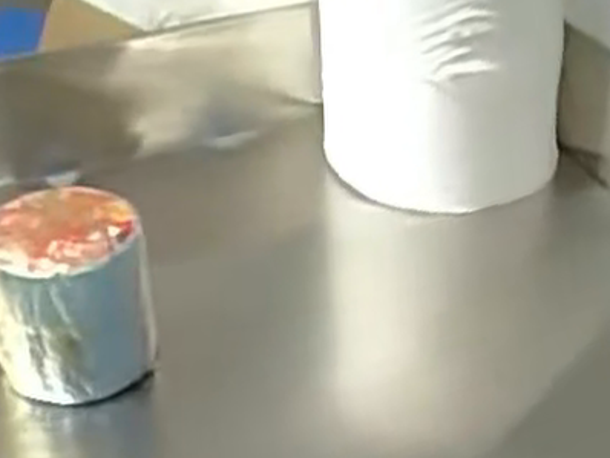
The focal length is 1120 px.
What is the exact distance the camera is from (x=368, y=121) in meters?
0.785

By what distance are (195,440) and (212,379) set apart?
7.7cm

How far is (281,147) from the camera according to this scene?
87.2 centimetres

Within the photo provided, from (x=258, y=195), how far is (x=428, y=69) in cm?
22.7

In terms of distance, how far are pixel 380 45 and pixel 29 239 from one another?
269 mm

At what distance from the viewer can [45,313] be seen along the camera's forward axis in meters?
0.595

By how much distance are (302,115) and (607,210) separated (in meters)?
0.244

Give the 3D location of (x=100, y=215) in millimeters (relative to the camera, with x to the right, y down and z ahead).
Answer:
(-110, -8, 620)

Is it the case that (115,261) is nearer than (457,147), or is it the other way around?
(115,261)

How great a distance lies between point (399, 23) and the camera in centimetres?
70.9

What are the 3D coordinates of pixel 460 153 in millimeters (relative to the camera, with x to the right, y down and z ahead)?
(106, -51, 758)

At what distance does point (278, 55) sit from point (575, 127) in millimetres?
231

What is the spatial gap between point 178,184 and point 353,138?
0.152 meters

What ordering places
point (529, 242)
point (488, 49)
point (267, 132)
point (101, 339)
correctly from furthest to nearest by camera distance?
1. point (267, 132)
2. point (529, 242)
3. point (488, 49)
4. point (101, 339)

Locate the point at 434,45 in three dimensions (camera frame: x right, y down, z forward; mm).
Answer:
(81, -116, 699)

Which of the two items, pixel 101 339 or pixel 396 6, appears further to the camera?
pixel 396 6

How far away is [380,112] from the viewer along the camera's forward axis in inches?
30.19

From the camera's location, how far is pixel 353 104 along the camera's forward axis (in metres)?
0.800

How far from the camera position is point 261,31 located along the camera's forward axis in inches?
33.33

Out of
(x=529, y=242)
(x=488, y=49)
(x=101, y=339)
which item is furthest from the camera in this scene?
(x=529, y=242)

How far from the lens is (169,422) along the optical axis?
1.011m

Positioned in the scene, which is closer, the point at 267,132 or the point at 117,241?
the point at 117,241

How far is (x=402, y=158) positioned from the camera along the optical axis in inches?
30.25
